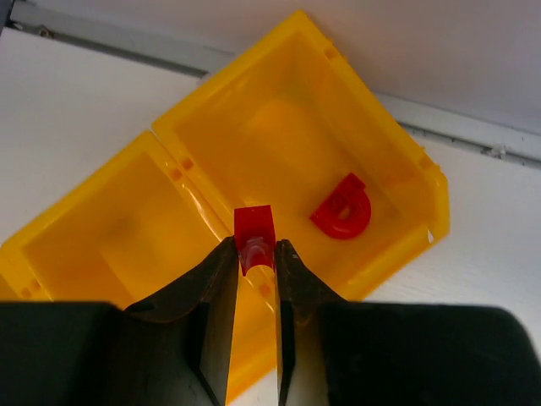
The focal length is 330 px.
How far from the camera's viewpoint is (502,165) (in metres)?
0.265

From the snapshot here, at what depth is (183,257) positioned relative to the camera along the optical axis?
0.899ft

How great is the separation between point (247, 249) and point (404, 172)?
12.9 centimetres

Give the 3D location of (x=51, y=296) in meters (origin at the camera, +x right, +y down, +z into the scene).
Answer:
(-0.135, 0.055, 0.204)

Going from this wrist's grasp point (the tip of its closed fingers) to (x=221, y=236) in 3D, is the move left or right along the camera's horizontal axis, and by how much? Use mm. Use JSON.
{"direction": "left", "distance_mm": 22}

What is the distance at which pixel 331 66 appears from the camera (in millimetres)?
200

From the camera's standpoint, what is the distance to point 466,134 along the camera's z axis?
0.910 feet

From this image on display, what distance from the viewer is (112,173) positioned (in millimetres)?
204

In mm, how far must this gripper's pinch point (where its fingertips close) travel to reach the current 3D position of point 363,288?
111

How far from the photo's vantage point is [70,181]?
287 mm

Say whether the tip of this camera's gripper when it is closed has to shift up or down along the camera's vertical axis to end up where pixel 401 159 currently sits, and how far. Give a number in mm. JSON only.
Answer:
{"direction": "up", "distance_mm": 47}

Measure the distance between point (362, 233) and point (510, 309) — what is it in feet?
0.436

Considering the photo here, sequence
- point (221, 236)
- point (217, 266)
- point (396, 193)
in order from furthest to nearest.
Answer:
point (396, 193)
point (221, 236)
point (217, 266)

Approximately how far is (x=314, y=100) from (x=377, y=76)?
5.5 cm

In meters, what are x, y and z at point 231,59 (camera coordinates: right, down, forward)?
(-0.032, -0.131, 0.290)

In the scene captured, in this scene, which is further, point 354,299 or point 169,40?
point 169,40

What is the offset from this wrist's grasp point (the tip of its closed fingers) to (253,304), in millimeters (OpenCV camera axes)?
(-6, 61, 118)

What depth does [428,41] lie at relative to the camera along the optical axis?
0.662ft

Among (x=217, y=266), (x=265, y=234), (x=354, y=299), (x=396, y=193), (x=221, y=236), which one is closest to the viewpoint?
(x=217, y=266)

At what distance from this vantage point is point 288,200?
0.892ft

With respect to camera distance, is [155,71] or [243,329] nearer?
[243,329]

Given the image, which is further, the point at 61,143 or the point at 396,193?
the point at 61,143

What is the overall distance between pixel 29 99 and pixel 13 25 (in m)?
0.082

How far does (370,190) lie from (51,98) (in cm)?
29.3

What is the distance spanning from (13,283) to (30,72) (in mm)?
205

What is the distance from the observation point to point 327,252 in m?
0.267

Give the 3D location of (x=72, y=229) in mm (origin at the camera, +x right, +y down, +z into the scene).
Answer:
(-135, 15, 226)
